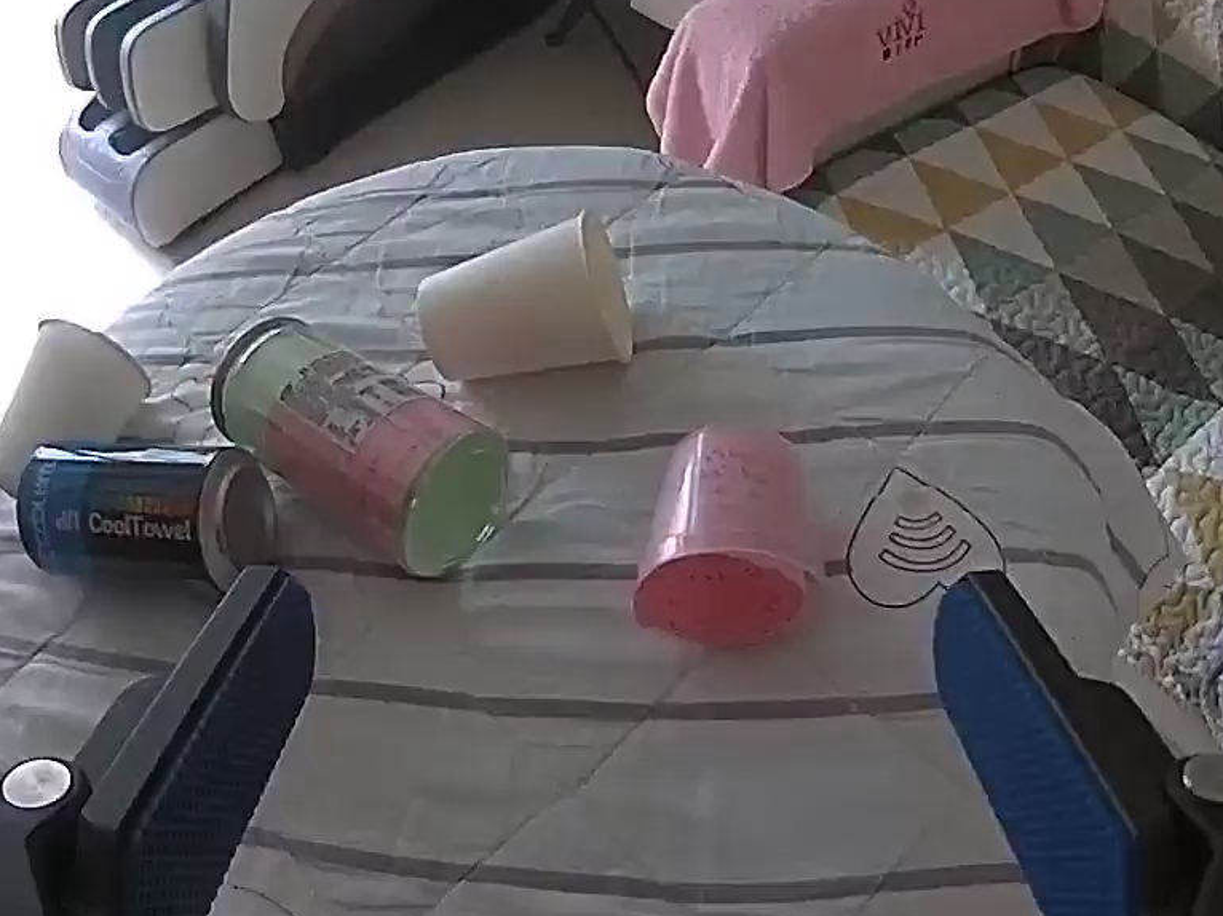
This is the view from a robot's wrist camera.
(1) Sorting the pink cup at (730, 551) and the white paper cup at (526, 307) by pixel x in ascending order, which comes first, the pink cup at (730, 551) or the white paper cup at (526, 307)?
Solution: the white paper cup
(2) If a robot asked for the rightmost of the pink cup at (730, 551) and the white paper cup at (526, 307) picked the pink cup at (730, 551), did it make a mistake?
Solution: no
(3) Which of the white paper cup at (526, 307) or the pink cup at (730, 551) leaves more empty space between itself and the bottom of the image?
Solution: the white paper cup
